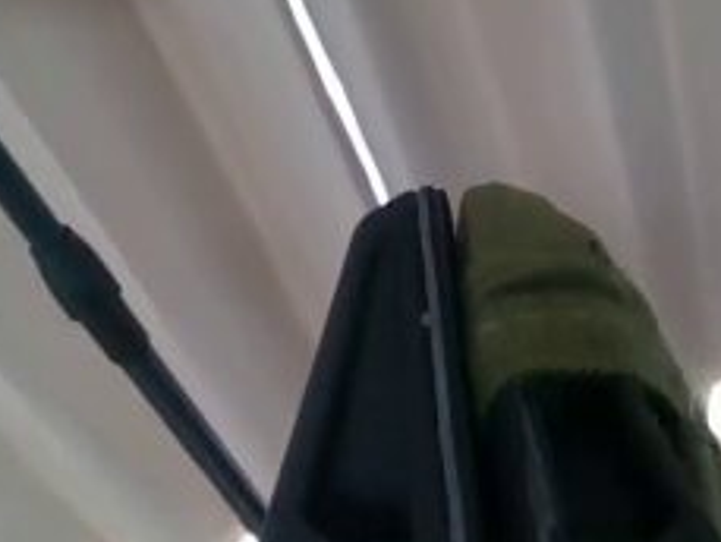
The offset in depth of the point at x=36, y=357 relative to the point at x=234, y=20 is 26 cm.
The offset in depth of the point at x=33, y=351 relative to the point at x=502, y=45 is 23 cm.
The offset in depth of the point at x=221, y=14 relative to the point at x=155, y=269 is -19 cm.
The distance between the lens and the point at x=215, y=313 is 101 cm.
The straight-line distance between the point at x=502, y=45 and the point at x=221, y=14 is 22 cm.
